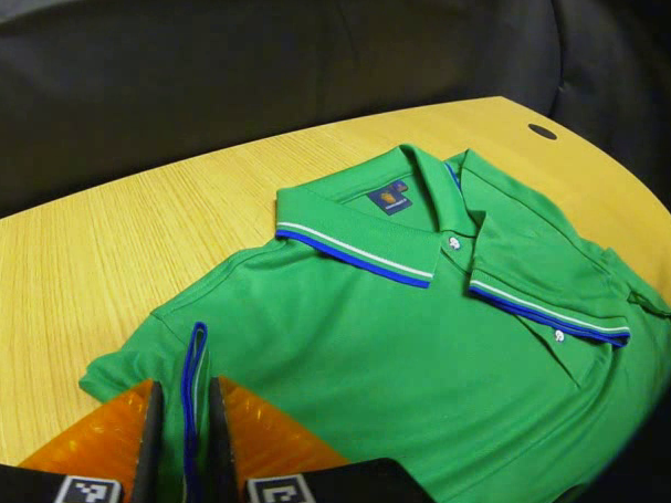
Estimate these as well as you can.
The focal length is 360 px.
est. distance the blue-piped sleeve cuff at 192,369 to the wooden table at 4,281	14.2 cm
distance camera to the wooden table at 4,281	14.3 cm
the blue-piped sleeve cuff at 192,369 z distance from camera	13.7 cm
